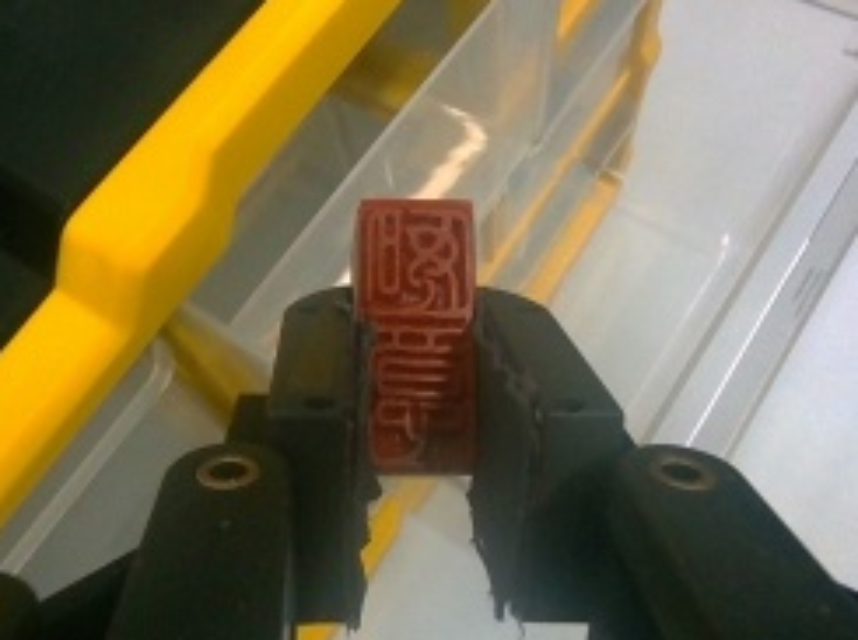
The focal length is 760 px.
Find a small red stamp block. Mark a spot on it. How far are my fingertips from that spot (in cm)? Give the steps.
Where the fingertips would meet: at (408, 372), depth ~ 11.2 cm
Small red stamp block: at (414, 232), depth ~ 10.6 cm
Ahead = object depth - fingertip depth = 10.6 - 11.2 = -0.6 cm
Right of the fingertips ~ 0.0 cm
Down from the fingertips ~ -2.0 cm
Distance = sqrt(ahead**2 + right**2 + down**2) = sqrt((-0.6)**2 + 0.0**2 + (-2.0)**2) = 2.1 cm
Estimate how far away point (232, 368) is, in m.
0.151
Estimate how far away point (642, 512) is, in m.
0.067
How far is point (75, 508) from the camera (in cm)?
15.6
